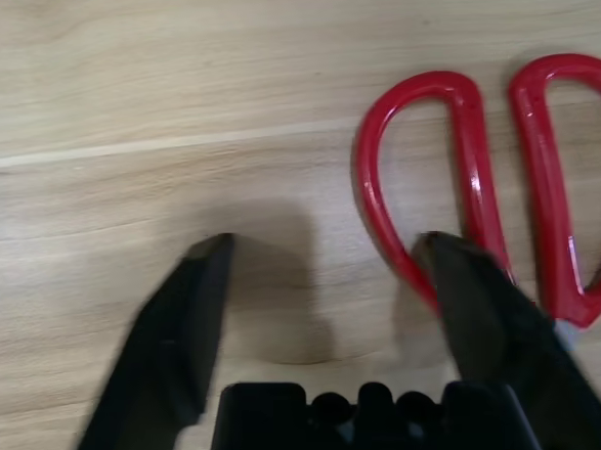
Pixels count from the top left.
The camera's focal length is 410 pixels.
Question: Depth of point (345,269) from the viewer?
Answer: About 12.5 cm from the camera.

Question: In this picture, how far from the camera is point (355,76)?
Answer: Close to 12.9 cm.

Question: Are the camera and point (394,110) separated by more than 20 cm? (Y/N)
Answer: N

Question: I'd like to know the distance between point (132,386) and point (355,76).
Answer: 10.7 cm or so.

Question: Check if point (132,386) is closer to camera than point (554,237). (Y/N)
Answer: Y

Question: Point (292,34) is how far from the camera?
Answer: Looks like 12.8 cm.

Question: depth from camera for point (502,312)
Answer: It's 7.9 cm away.

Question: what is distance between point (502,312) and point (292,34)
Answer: Best guess: 10.2 cm.

